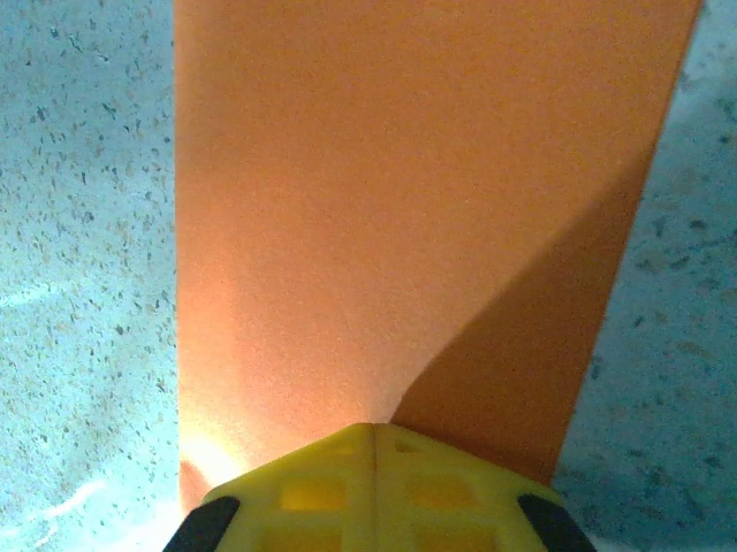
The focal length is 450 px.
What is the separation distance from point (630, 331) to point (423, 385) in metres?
0.036

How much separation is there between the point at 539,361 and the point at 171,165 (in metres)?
0.098

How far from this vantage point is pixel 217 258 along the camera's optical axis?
110mm

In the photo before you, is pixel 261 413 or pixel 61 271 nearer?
pixel 261 413

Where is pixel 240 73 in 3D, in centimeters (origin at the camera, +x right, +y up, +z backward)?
(-2.8, 4.5, -9.6)

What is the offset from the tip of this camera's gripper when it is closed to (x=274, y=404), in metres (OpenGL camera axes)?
(-0.024, 0.005, -0.016)

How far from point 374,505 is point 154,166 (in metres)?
0.101

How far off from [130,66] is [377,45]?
7.5 cm

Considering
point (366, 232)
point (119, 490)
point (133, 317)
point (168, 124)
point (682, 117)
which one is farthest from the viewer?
point (119, 490)

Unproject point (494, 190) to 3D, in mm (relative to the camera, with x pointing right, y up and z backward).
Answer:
(20, 14, -72)

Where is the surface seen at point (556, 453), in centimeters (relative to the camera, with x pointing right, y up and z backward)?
(3.1, -2.9, -7.4)

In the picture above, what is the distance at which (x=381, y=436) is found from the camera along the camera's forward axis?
8.3 cm

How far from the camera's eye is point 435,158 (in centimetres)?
7.6

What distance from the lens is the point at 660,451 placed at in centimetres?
6.6

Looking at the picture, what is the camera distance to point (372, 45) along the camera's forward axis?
0.078 meters

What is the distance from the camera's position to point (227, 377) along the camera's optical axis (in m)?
0.117

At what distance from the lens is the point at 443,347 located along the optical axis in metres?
0.081

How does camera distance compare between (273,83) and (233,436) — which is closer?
(273,83)

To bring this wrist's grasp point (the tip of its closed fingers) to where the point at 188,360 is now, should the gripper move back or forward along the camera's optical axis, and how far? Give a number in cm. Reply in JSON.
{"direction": "forward", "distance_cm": 3.2}

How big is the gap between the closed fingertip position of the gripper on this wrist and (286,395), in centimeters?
2.6

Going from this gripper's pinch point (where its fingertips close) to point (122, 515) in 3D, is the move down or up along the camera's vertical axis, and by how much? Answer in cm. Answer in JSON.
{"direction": "down", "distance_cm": 5.3}

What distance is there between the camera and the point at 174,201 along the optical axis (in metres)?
0.116

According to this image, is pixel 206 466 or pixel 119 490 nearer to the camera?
pixel 206 466

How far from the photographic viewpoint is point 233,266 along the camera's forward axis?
108 millimetres

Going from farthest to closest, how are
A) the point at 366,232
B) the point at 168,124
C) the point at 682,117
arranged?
1. the point at 168,124
2. the point at 366,232
3. the point at 682,117

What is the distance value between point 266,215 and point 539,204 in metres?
0.057
